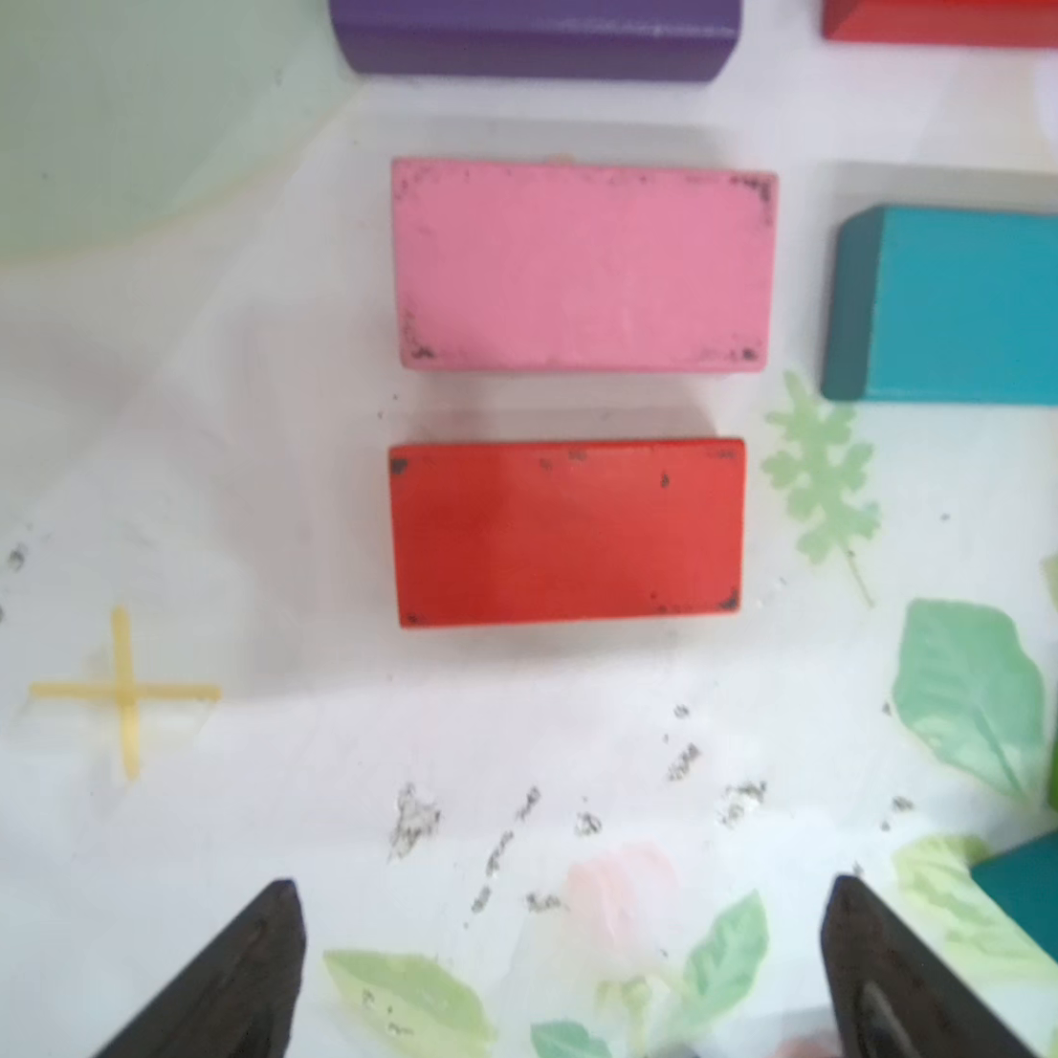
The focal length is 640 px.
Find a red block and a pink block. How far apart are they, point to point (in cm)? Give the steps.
Red block: pixel (537, 532), depth ~ 11.0 cm
Pink block: pixel (556, 265), depth ~ 10.2 cm
Difference across the image ~ 3.9 cm
Depth difference = 11.0 - 10.2 = 0.8 cm
Distance = sqrt(difference across the image**2 + depth difference**2) = sqrt(3.9**2 + 0.8**2) = 4.0 cm
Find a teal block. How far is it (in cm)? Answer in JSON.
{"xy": [1015, 308], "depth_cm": 10.8}
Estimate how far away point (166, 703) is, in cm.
12.4
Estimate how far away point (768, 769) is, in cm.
14.0
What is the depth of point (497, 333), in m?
0.103
